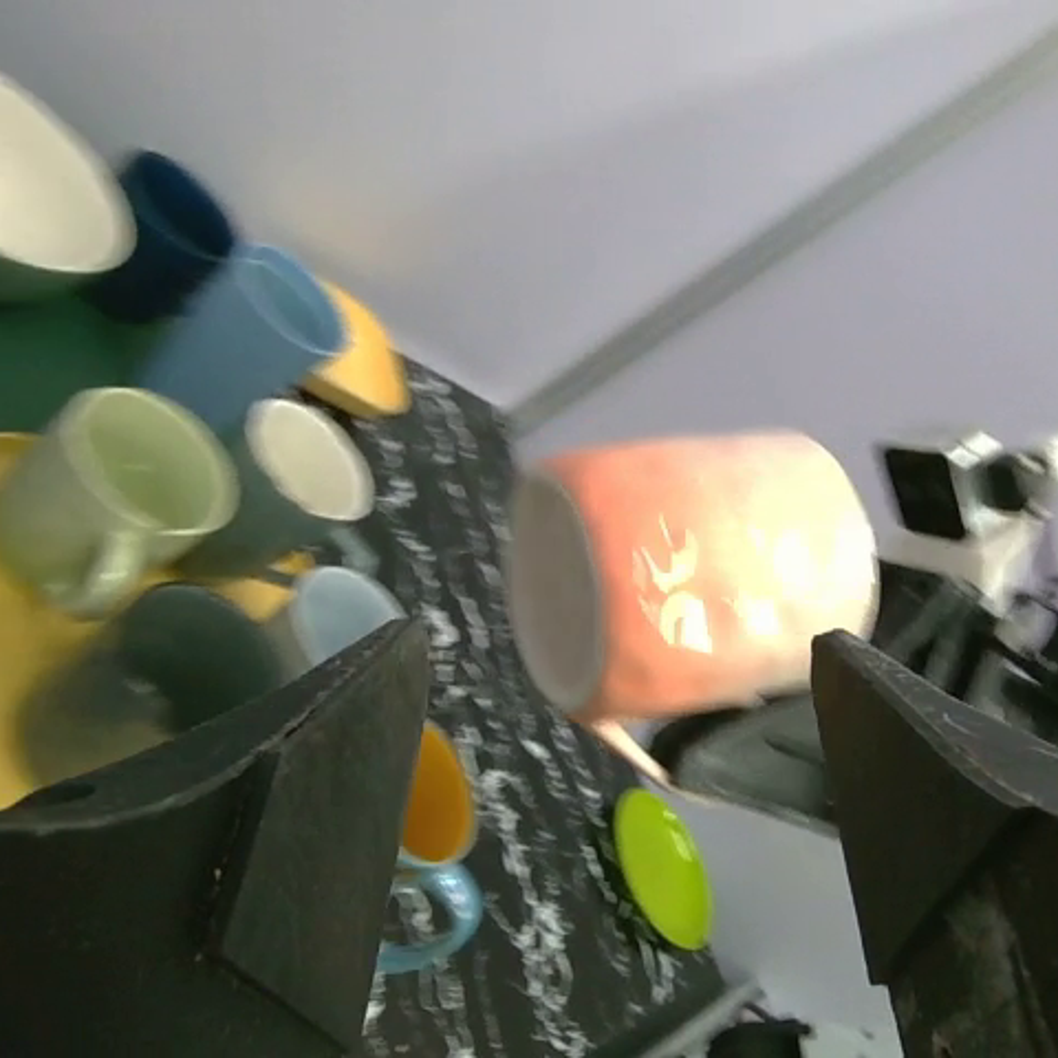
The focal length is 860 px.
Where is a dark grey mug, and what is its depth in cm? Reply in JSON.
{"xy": [307, 483], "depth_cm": 49.2}
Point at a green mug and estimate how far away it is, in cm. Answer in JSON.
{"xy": [111, 516], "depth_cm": 40.1}
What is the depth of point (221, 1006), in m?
0.075
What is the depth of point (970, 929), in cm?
8.1
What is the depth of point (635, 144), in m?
0.845
